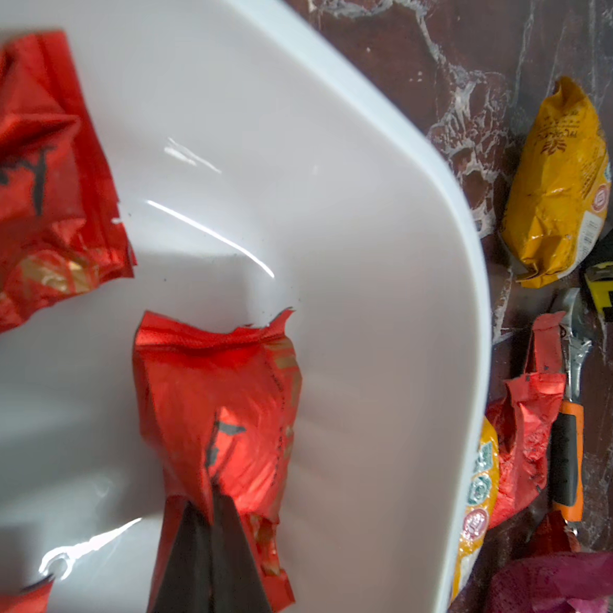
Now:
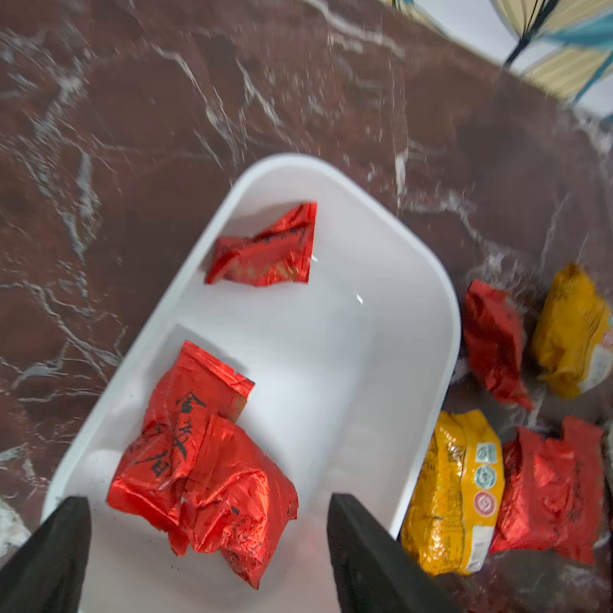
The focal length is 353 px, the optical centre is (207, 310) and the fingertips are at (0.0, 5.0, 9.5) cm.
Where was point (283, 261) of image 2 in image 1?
[38, 252]
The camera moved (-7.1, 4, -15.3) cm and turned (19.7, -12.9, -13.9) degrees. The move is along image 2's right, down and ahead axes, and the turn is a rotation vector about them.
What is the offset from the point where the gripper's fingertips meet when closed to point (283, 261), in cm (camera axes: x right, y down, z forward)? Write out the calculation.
In image 1: (38, 252)
Lens distortion: small
With the camera's turn undone = (38, 252) rotated by (-19.7, 12.9, 13.9) degrees = (132, 347)
Parallax in x = 132 - 283 = -151 px
Pixels from centre = 132 - 207 = -75 px
Depth = (focal length * move right - pixels from centre * move ahead) / parallax = (353 * (-7.1) - (-75) * (-15.3)) / (-151) = (-2506.3 - 1147.5) / (-151) = -3653.8 / (-151) = 24.2 cm
Right of the camera: about 5.2 cm
Down from the camera: about -3.1 cm
Offset = (right, down, depth) - fingertips = (5.2, -3.1, 24.2) - (0.0, 5.0, 9.5) = (5.2, -8.1, 14.7) cm
If I closed now, would that point be between the fingertips? no
